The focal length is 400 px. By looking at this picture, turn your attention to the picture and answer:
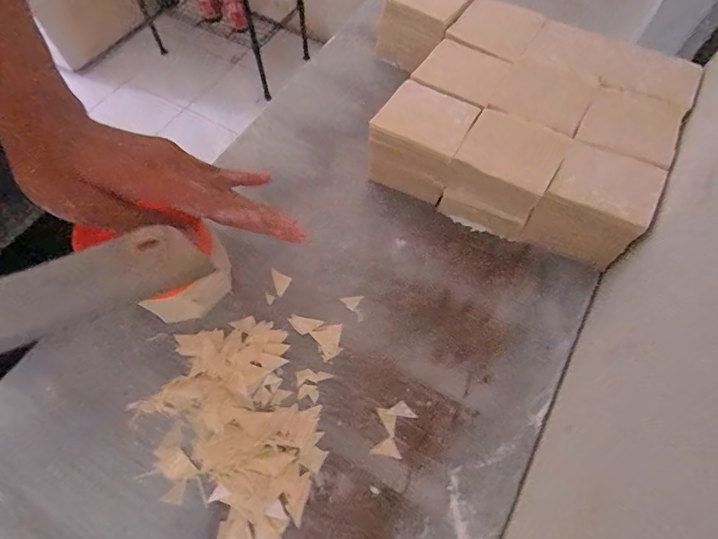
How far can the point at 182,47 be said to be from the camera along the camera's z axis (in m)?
1.607

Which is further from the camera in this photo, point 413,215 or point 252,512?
point 413,215

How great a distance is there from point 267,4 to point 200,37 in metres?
0.357

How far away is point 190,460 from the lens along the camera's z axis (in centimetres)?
30.7

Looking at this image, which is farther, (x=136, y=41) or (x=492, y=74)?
(x=136, y=41)

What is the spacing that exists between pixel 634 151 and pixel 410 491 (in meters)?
0.331

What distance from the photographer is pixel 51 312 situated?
0.330 meters

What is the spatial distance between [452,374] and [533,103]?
0.871ft

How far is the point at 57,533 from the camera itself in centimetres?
28.9

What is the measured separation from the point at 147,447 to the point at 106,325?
0.350ft

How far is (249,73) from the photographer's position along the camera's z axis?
1.635 meters

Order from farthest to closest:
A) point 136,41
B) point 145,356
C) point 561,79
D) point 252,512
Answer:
1. point 136,41
2. point 561,79
3. point 145,356
4. point 252,512

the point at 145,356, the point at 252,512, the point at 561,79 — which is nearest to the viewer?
the point at 252,512

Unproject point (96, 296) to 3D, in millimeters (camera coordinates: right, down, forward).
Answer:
(-223, 23, 342)

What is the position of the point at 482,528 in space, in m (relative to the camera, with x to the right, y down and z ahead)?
(0.086, 0.180, 0.280)

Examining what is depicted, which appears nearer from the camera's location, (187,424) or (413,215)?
(187,424)

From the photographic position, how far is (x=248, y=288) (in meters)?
0.365

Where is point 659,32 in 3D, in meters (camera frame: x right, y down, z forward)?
(0.295, -0.232, 0.396)

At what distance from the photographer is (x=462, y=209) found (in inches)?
14.83

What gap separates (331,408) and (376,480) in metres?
0.062

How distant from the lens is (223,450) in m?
0.307

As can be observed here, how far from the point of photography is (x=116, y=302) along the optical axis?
0.344 meters

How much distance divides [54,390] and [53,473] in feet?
0.198
